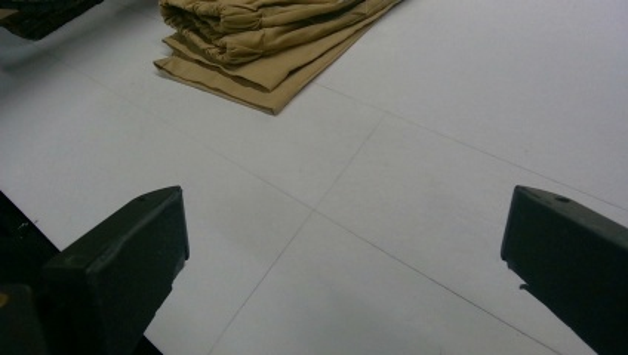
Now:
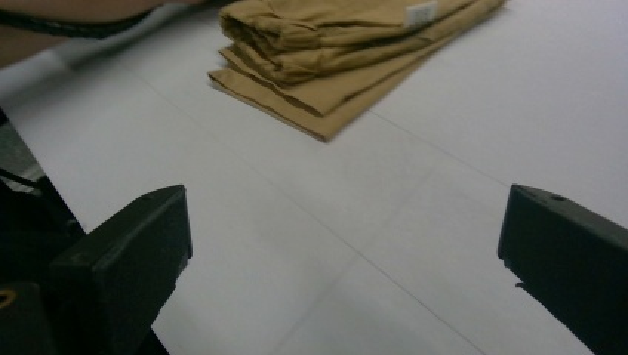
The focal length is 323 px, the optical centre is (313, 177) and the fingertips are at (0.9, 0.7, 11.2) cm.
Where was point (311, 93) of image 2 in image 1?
[257, 71]
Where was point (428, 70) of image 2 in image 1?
[366, 41]
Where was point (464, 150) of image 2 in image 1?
[403, 108]
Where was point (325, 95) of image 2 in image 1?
[270, 71]
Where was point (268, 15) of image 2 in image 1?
[208, 0]
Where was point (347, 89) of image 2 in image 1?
[291, 64]
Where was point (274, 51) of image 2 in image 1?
[217, 35]
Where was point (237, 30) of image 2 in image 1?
[179, 18]
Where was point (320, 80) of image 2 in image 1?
[265, 59]
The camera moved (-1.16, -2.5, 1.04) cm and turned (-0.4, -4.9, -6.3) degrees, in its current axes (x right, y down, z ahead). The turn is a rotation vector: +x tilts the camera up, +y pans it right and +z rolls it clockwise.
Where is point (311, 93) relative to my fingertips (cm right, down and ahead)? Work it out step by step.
Same point in image 1: (257, 71)
Lens distortion: small
With the camera's turn undone = (257, 71) rotated by (0.4, 4.9, 6.3) degrees = (297, 66)
Disparity in y = 66 - 93 = -27 px
Pixels from centre = 66 - 177 = -111 px
Depth = (focal length × move down - pixels from centre × move ahead) / disparity = (323 × (-2.5) - (-111) × 1.04) / (-27) = (-807.5 - (-115.44)) / (-27) = -692.06 / (-27) = 25.6 cm
Right of the camera = (x - centre x) × depth / focal length = (311 - 313) × 25.6 / 323 = -0.2 cm
Down from the camera = (y - centre y) × depth / focal length = (93 - 177) × 25.6 / 323 = -6.7 cm
From the fingertips = (right, down, depth) - fingertips = (-0.2, -6.7, 25.6) - (0.9, 0.7, 11.2) = (-1.1, -7.4, 14.4) cm
Would the fingertips close on that exact spot? no
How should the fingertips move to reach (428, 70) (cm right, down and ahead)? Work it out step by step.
Same point in image 1: (366, 41)
Lens distortion: small
With the camera's turn undone = (366, 41) rotated by (0.4, 4.9, 6.3) degrees = (410, 44)
Disparity in y = 44 - 70 = -26 px
Pixels from centre = 44 - 177 = -133 px
Depth = (focal length × move down - pixels from centre × move ahead) / disparity = (323 × (-2.5) - (-133) × 1.04) / (-26) = (-807.5 - (-138.32)) / (-26) = -669.18 / (-26) = 25.7 cm
Right of the camera = (x - centre x) × depth / focal length = (428 - 313) × 25.7 / 323 = 9.2 cm
Down from the camera = (y - centre y) × depth / focal length = (70 - 177) × 25.7 / 323 = -8.5 cm
From the fingertips = (right, down, depth) - fingertips = (9.2, -8.5, 25.7) - (0.9, 0.7, 11.2) = (8.3, -9.2, 14.5) cm
Would the fingertips close on that exact spot? no
